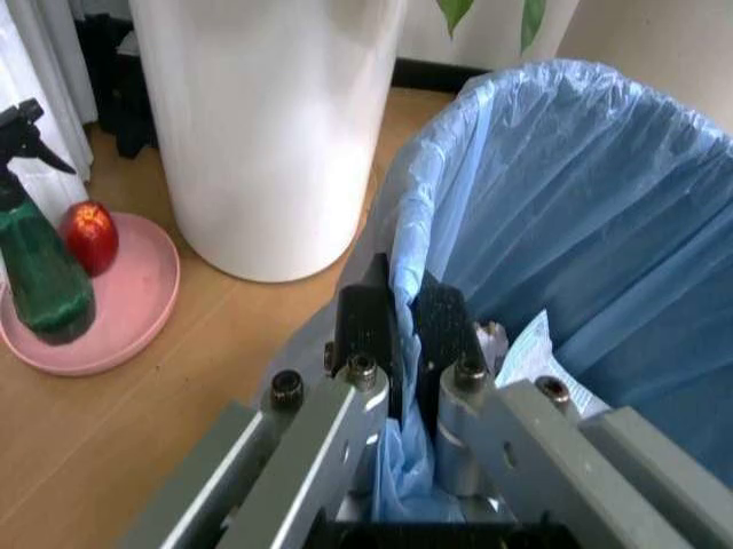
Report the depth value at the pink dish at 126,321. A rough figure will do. About 0.51 meters
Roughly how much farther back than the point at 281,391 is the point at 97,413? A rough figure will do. About 0.36 meters
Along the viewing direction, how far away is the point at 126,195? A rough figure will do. About 0.64 meters
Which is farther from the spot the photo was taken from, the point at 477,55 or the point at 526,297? The point at 477,55
